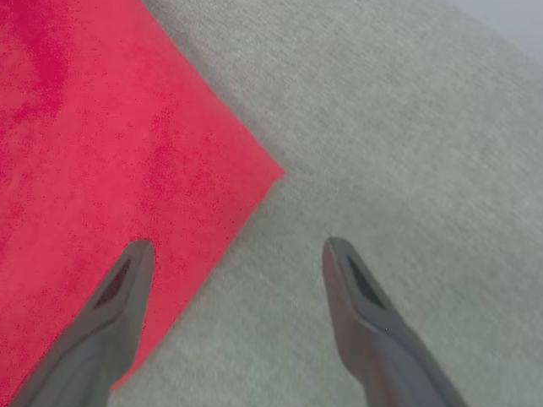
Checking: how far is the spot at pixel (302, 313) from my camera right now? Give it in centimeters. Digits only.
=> 20.1
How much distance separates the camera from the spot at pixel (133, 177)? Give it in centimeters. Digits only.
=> 18.9
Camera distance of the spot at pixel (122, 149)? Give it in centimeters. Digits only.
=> 19.0
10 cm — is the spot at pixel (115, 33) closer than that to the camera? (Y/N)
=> N
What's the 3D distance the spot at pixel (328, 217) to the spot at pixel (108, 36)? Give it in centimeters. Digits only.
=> 14.4
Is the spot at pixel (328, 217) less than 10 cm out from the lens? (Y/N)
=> N
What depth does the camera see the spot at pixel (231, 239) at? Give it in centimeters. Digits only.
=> 19.8
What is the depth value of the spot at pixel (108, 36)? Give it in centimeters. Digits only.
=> 20.0
